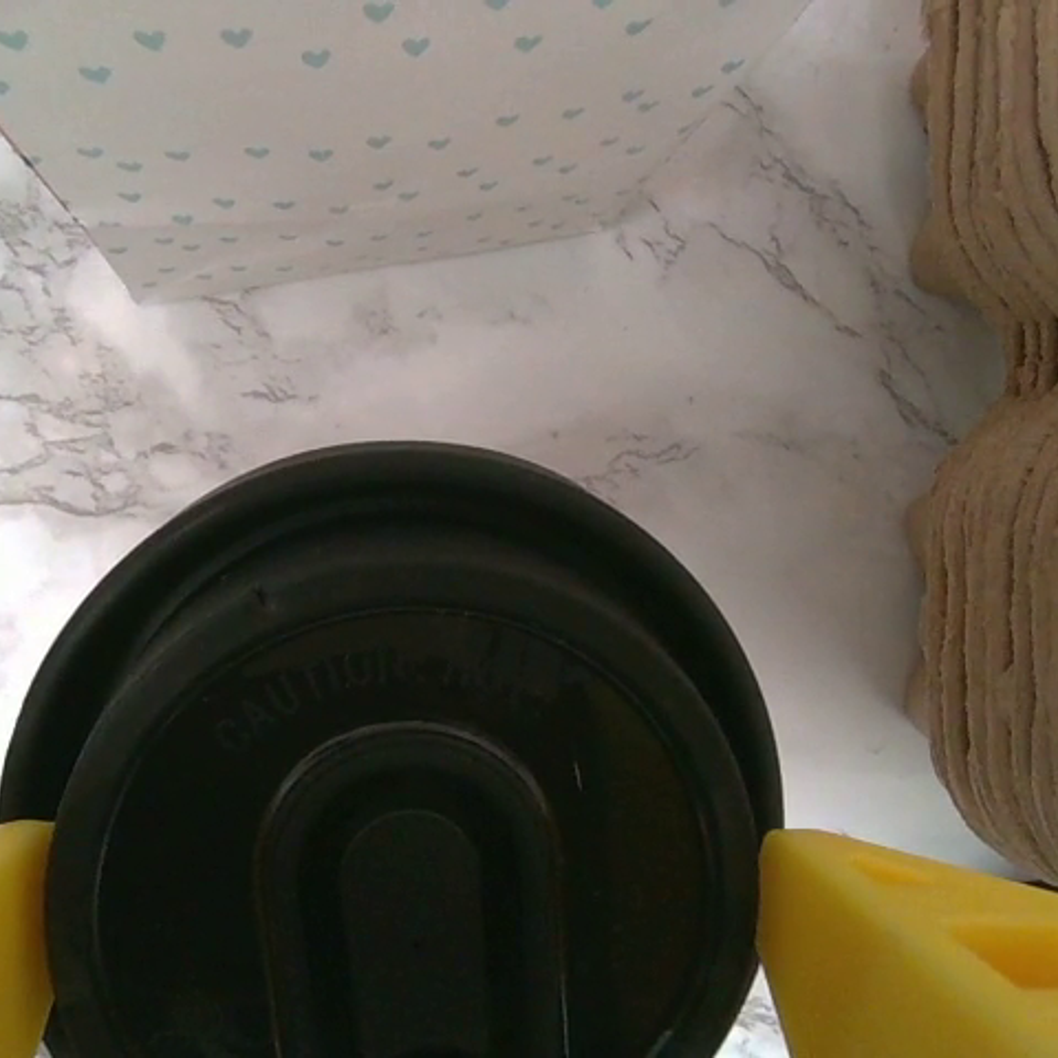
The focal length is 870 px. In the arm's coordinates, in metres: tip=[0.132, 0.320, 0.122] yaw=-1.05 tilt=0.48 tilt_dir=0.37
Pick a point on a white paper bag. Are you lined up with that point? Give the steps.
White paper bag: at (236, 144)
Going straight down, the gripper lands at: (413, 866)
Offset right in the picture ~ -0.023 m
Offset up in the picture ~ 0.092 m
Picture right, in the arm's axes = (cos(yaw), sin(yaw)) = (cos(-1.05), sin(-1.05)) = (0.498, -0.867)
Picture up, in the arm's axes = (-sin(yaw), cos(yaw)) = (0.867, 0.498)
Move = offset right * picture right + offset up * picture up = -0.023 * (0.498, -0.867) + 0.092 * (0.867, 0.498) = (0.068, 0.066) m
Target = tip + move = (0.132, 0.320) + (0.068, 0.066) = (0.200, 0.386) m
Length of the move = sqrt(0.068**2 + 0.066**2) = 0.095 m
Lined up (within 0.02 m)? 0.095 >= 0.02, so no
